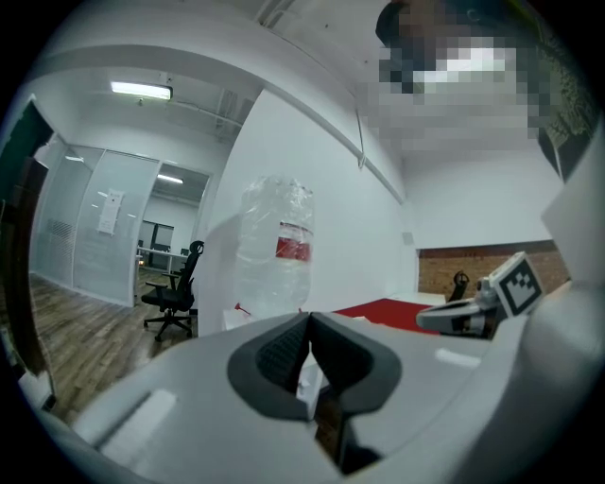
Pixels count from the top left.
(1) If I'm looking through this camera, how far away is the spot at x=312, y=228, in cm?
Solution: 45.2 centimetres
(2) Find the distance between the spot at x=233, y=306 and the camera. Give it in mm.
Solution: 515 millimetres
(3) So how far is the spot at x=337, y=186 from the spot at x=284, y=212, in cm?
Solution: 72.0 centimetres
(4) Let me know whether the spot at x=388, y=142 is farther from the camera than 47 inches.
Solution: yes
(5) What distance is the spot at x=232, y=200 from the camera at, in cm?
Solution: 54.4 centimetres
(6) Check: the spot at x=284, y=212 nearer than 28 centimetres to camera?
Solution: no
